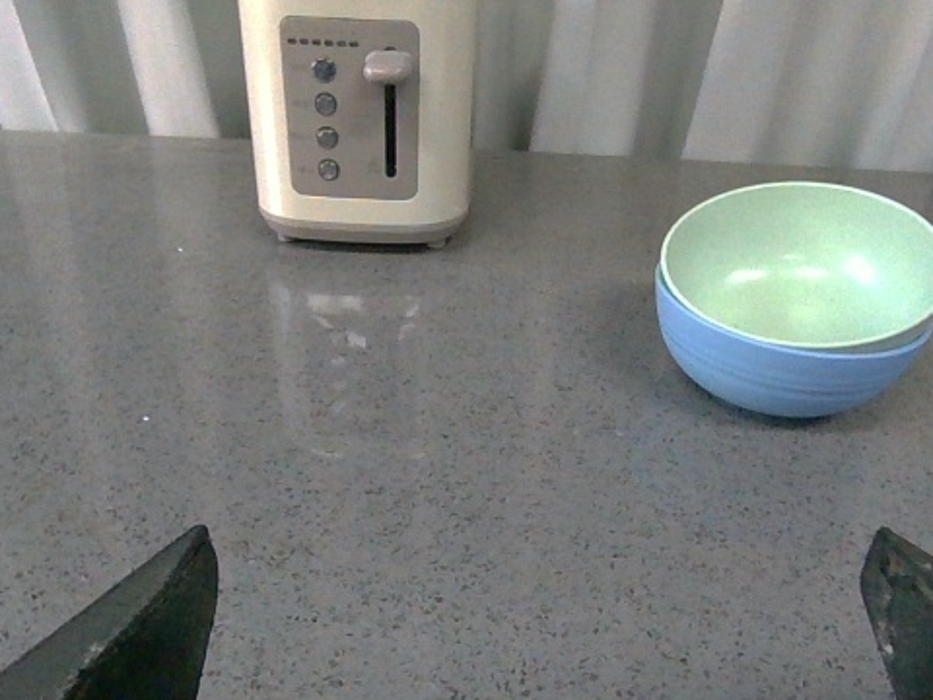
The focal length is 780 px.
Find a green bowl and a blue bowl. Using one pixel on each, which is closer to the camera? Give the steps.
Green bowl: pixel (803, 265), depth ≈ 43.5 cm
Blue bowl: pixel (768, 380), depth ≈ 35.4 cm
Depths: 35.4 < 43.5
Closer to the camera: blue bowl
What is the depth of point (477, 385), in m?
0.410
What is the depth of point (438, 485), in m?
0.342
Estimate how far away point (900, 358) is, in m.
0.346
